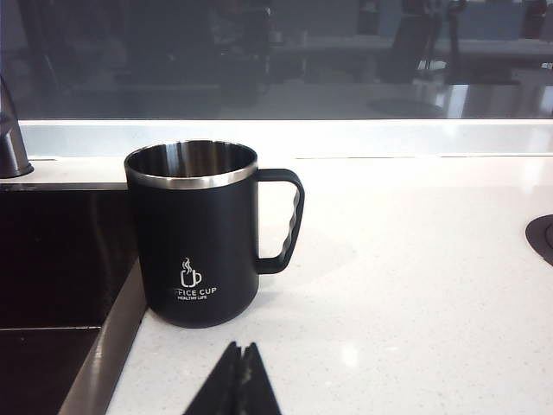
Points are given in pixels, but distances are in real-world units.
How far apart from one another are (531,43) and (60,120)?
0.714 metres

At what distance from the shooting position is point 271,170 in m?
0.262

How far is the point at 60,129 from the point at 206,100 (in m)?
0.213

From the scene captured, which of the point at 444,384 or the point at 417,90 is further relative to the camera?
the point at 417,90

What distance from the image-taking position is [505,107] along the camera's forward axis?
24.90 inches

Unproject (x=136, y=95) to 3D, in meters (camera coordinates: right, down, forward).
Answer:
(-0.212, -0.162, 0.579)

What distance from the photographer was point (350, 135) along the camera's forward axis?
1.999 ft

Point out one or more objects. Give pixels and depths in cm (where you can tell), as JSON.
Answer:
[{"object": "dark round fitting", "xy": [543, 238]}, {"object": "sink", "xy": [52, 259]}, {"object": "mug", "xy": [197, 238], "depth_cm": 23.3}]

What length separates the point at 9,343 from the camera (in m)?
0.344

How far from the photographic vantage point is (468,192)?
0.495m

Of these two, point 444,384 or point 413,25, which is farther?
point 413,25

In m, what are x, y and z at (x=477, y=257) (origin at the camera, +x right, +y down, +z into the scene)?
(0.176, 0.046, 0.355)

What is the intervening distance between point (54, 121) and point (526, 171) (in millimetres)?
691

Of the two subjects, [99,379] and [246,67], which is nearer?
[99,379]

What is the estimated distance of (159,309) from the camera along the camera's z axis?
264 mm

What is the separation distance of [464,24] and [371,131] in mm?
200

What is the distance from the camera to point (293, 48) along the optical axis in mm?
571

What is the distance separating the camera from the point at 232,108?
0.598 metres
